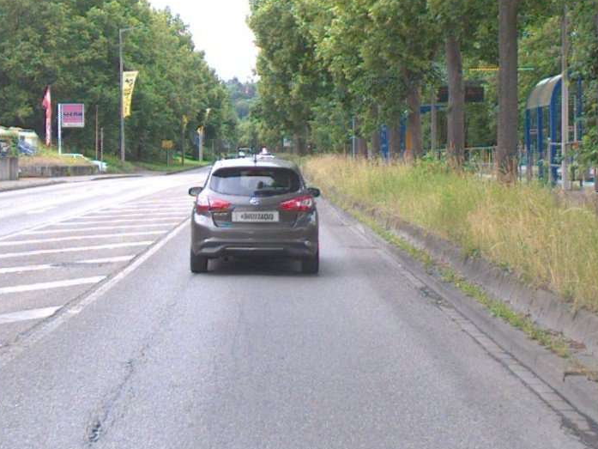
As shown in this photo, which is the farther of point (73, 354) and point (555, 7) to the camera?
point (555, 7)

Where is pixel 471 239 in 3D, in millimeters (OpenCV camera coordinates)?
(2192, 174, 17720)

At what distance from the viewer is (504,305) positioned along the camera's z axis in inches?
511

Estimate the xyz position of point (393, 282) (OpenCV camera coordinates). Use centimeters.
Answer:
(120, 69, 1760)

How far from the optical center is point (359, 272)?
19.3 meters

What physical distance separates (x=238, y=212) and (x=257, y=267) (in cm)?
171

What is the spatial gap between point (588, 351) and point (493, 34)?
22.8 meters

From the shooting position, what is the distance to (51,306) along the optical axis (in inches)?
543

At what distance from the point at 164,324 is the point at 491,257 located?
5023 millimetres

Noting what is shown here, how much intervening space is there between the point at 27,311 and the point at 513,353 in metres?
4.86

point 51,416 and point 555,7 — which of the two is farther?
point 555,7

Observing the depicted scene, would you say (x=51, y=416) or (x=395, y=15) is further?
(x=395, y=15)

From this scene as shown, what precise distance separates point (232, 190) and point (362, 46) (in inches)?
826

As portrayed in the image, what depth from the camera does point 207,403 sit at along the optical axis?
336 inches

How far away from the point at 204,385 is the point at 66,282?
7563 mm

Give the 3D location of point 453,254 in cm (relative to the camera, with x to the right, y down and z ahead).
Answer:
(209, 39, 1888)

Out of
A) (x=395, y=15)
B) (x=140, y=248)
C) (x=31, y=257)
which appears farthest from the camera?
(x=395, y=15)

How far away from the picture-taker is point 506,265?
15160 mm

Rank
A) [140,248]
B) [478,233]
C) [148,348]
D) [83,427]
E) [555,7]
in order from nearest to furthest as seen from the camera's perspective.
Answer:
[83,427]
[148,348]
[478,233]
[140,248]
[555,7]

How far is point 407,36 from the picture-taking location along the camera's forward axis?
36612 mm

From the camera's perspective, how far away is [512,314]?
41.5 feet

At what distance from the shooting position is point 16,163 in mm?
75880

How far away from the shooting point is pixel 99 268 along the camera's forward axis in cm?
1870
